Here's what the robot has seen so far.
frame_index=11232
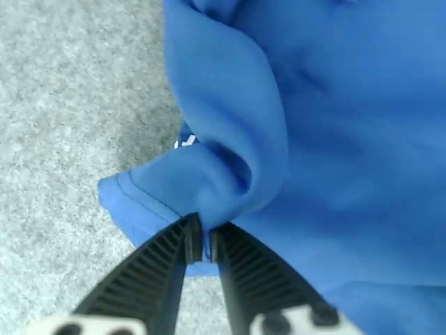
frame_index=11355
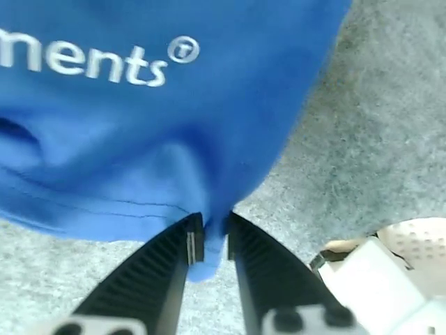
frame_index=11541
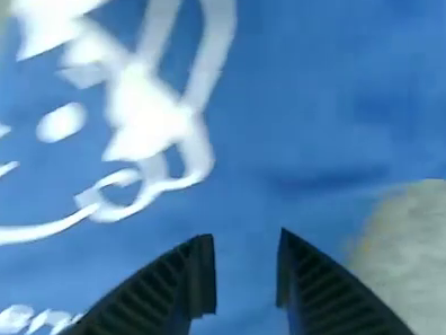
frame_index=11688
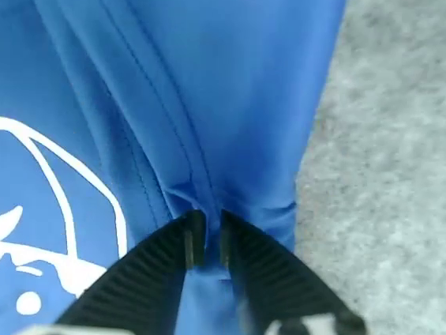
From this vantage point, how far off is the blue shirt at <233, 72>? 0.119 metres
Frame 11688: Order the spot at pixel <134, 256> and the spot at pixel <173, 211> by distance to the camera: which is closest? the spot at pixel <134, 256>
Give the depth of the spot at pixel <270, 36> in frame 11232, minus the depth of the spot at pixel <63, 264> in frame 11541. -0.066 metres
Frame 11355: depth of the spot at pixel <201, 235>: 0.120 metres
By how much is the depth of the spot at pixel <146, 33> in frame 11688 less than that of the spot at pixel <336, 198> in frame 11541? 0.074 metres
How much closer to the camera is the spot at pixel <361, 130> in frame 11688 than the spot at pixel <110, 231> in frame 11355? 0.025 metres
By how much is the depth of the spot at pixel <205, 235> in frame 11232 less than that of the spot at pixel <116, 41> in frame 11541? 0.046 metres
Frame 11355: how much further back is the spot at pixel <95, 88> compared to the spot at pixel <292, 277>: 0.036 metres
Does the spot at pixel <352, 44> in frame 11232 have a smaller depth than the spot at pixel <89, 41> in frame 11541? yes
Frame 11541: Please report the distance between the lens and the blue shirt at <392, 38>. 0.170 metres
